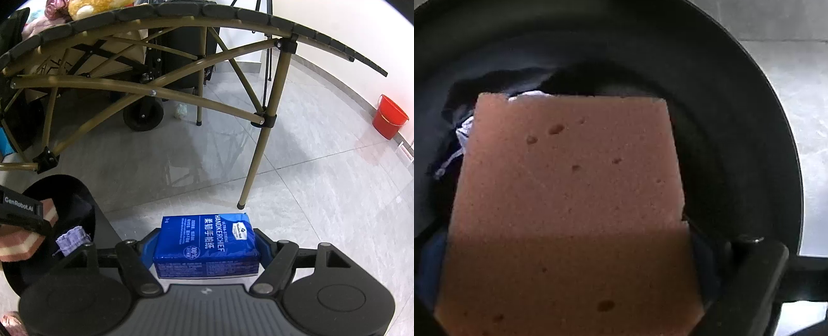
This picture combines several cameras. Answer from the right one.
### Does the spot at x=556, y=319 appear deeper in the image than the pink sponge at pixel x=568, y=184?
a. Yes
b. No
b. No

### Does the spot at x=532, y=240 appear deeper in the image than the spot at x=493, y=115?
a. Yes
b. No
b. No

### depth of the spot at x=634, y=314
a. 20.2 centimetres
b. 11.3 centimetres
b. 11.3 centimetres

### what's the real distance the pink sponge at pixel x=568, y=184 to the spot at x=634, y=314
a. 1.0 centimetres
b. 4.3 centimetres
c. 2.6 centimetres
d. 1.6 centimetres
b. 4.3 centimetres

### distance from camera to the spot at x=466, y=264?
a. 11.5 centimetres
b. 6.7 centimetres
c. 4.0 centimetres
a. 11.5 centimetres

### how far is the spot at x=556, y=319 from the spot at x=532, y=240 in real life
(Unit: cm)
2.3 centimetres

